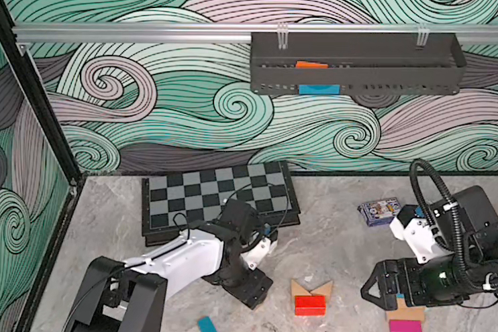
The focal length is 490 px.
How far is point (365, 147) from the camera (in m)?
1.230
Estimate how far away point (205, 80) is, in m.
1.085
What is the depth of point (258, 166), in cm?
121.0
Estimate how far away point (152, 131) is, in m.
1.159
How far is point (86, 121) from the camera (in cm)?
116.7
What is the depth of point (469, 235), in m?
0.560
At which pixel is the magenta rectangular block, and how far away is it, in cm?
(403, 326), 95.7 cm
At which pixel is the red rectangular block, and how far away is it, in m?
(305, 305), 0.983 m
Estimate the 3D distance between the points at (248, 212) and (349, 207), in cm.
39.2
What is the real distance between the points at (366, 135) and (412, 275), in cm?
62.0
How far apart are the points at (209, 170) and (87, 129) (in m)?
0.306
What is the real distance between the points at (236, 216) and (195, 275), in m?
0.180
